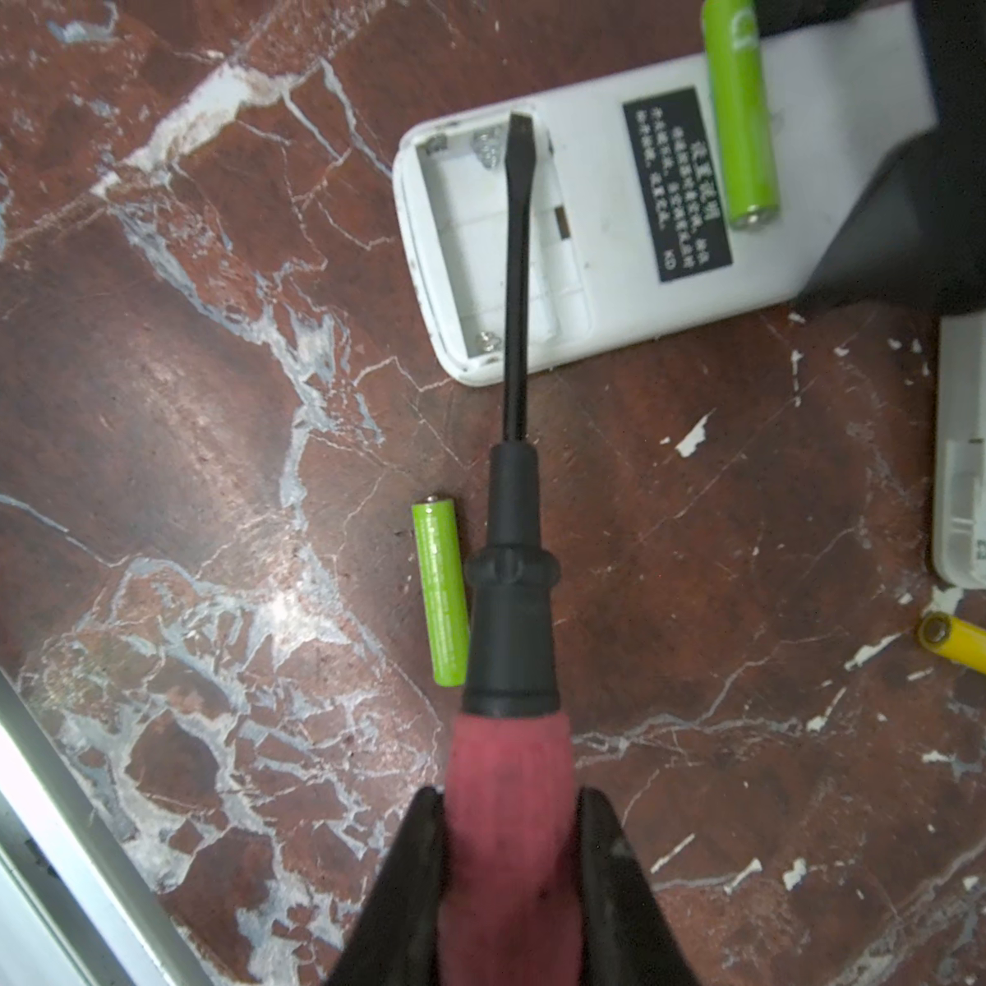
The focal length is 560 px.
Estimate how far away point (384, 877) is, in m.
0.073
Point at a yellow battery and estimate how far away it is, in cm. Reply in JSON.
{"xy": [947, 634], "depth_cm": 14.4}
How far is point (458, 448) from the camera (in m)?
0.143
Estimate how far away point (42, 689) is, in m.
0.142
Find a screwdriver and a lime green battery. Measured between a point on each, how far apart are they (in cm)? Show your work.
Screwdriver: pixel (509, 926), depth ≈ 7.5 cm
Lime green battery: pixel (433, 515), depth ≈ 13.5 cm
Gap across the image ≈ 5.3 cm
Depth gap = 13.5 − 7.5 = 6.0 cm
Total distance = √(gap across the image² + depth gap²) = √(5.3² + 6.0²) = 8.0 cm
